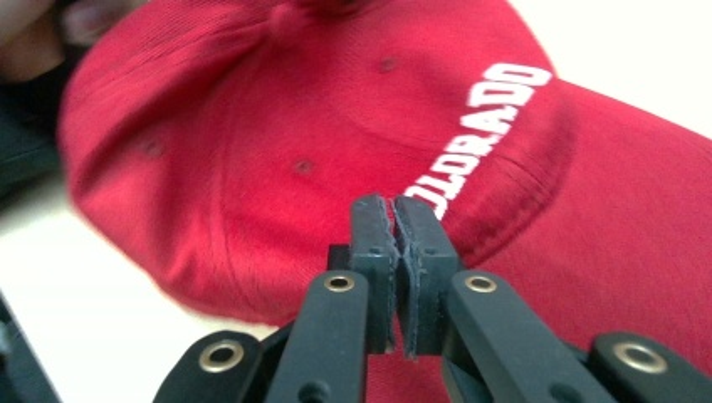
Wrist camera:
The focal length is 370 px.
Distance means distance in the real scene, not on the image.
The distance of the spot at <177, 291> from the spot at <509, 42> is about 162 millimetres.
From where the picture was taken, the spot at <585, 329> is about 98 millimetres away.
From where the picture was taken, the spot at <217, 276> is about 133 millimetres away.
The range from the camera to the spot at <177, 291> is 142 millimetres.
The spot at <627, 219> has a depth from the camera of 115 millimetres.
